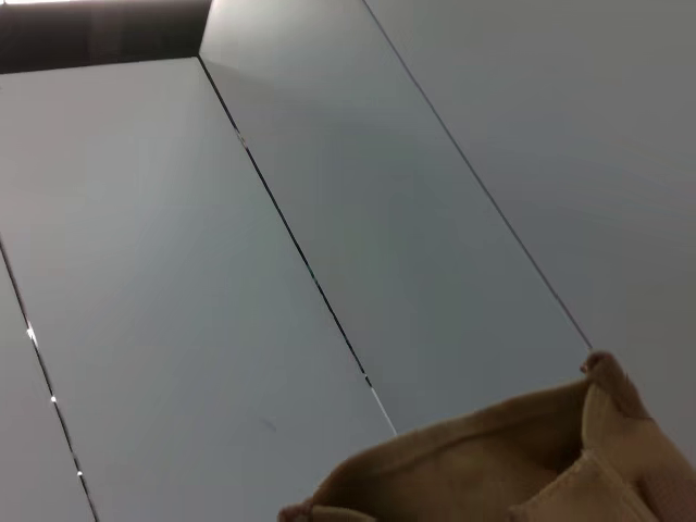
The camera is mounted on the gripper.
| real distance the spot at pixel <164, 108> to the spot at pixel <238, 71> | 15 cm |
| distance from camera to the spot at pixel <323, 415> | 95 cm |
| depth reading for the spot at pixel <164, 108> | 116 cm |
